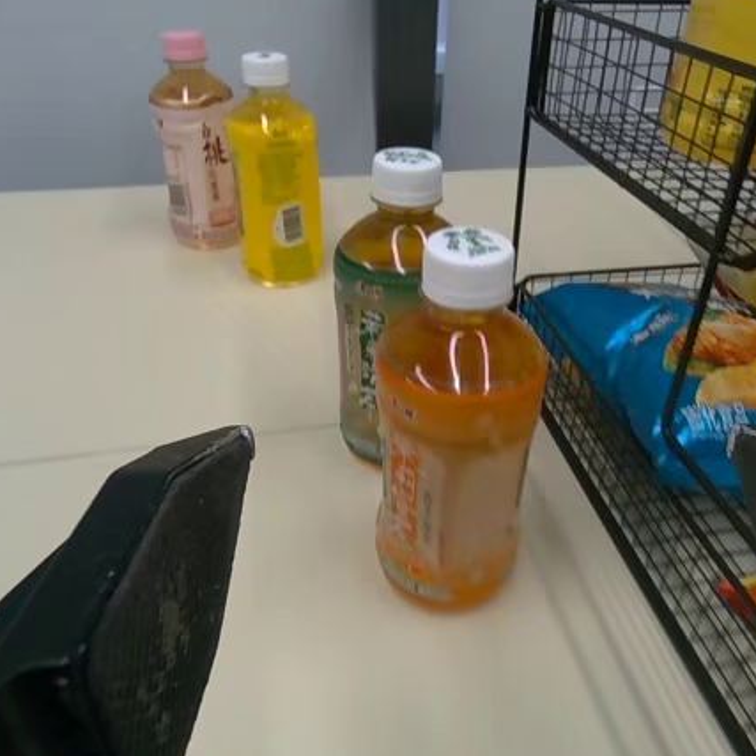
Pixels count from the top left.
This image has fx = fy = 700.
Jaw opening for the orange bottle near (461, 436)? Round it. Say it as you would aloud.
=> five centimetres
Report the depth value at the orange bottle near (461, 436). Round it. Say it as you would aloud.
=> twenty-three centimetres
